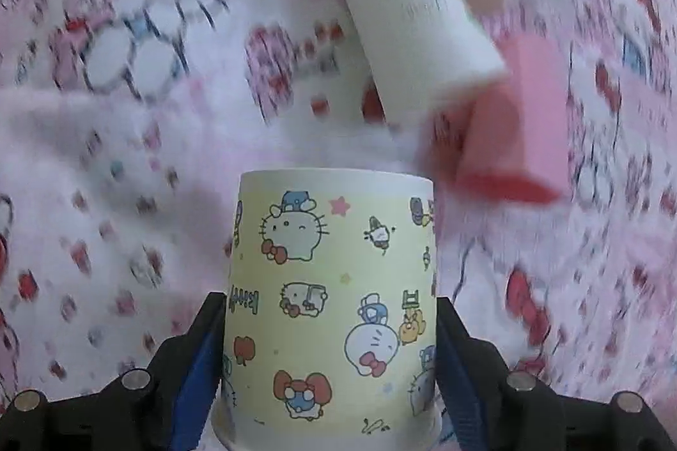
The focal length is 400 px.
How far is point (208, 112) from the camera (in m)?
0.187
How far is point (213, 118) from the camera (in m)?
0.188
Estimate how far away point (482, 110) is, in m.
0.206
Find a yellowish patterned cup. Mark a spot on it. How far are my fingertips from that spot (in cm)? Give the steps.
Where the fingertips would meet: at (326, 306), depth ≈ 13.1 cm
Yellowish patterned cup: at (330, 313), depth ≈ 8.0 cm
Forward = object depth - fingertip depth = 8.0 - 13.1 = -5.1 cm
Right of the fingertips ≈ 0.1 cm
Down from the fingertips ≈ -1.2 cm
Total distance = √(forward² + right² + down²) = √((-5.1)² + 0.1² + (-1.2)²) = 5.2 cm
